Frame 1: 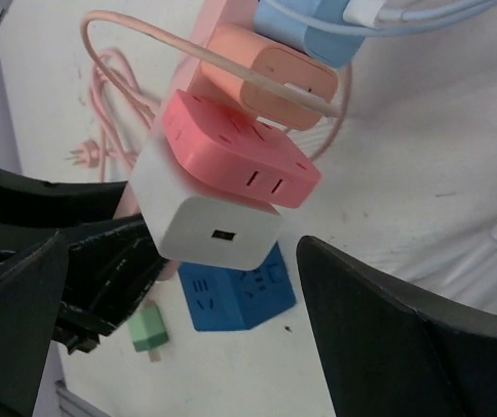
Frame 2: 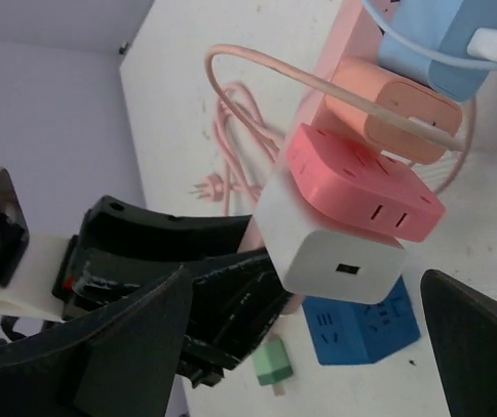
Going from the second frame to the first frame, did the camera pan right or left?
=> right
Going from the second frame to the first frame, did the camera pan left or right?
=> right
